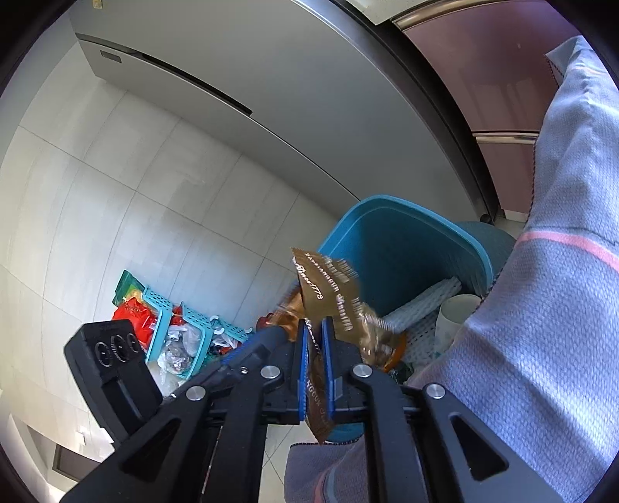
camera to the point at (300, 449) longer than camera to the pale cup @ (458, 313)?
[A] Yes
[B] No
B
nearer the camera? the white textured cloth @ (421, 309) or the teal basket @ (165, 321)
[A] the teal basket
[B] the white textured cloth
B
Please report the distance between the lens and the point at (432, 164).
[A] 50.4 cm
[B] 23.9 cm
A
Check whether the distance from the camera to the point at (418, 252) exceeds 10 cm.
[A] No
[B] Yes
B
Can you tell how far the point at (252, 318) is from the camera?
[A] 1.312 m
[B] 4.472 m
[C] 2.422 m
A
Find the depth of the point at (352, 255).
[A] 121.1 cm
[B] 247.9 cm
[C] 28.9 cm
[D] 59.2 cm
C
